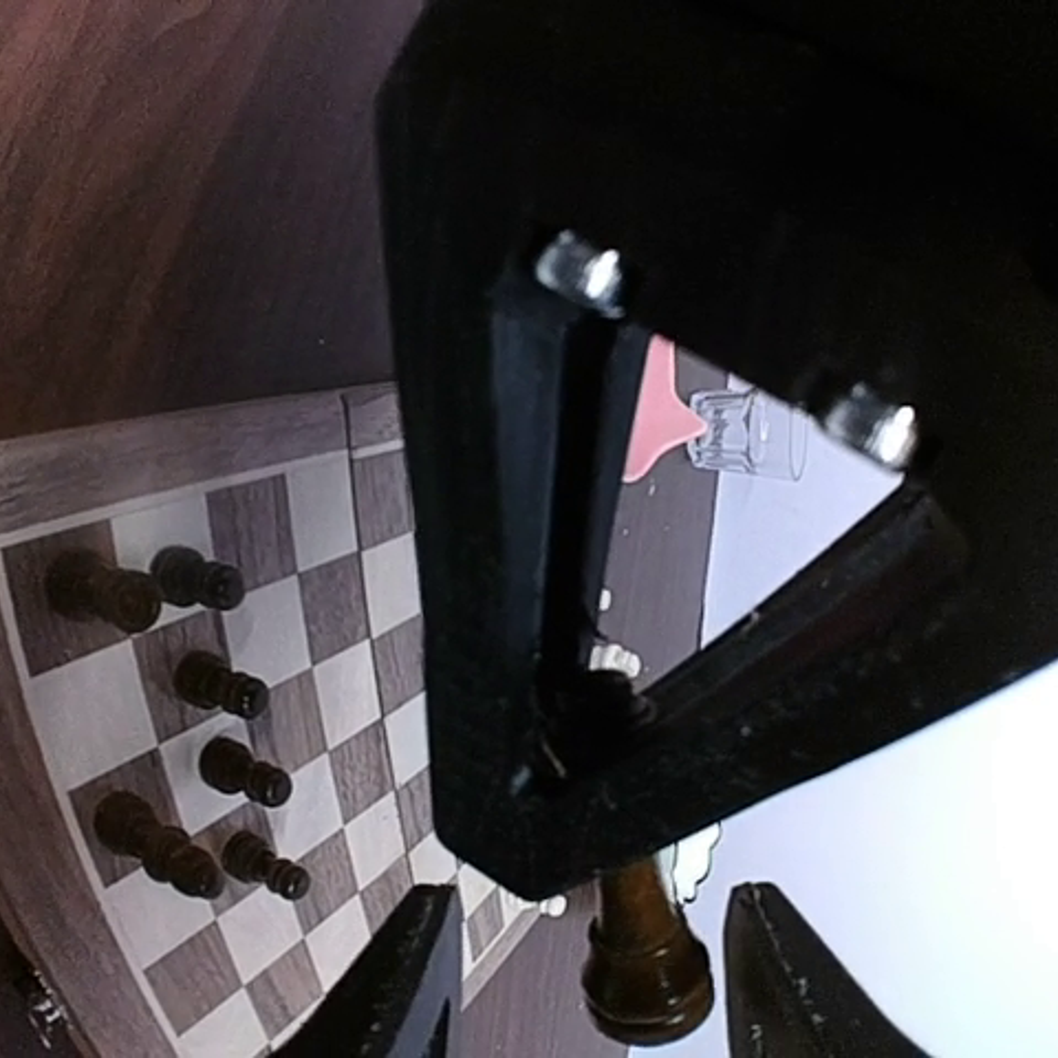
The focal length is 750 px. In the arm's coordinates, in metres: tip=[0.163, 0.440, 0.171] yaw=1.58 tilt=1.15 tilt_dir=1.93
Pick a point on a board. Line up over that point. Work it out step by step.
Board: pixel (47, 710)
Spot straight below the gripper: (93, 733)
Error right in the image ≈ -0.012 m
Error up in the image ≈ 0.008 m
Image right, in the arm's axes = (cos(yaw), sin(yaw)) = (cos(1.58), sin(1.58)) = (-0.009, 1.000)
Image up, in the arm's axes = (-sin(yaw), cos(yaw)) = (-1.000, -0.009)
Move = error right × image right + error up × image up = -0.012 × (-0.009, 1.000) + 0.008 × (-1.000, -0.009) = (-0.008, -0.012) m
Goal = tip + move = (0.163, 0.440) + (-0.008, -0.012) = (0.155, 0.428) m
Distance to move = √((-0.008)² + (-0.012)²) = 0.014 m
Already lined up (within 0.02 m)? 0.014 < 0.02, so yes
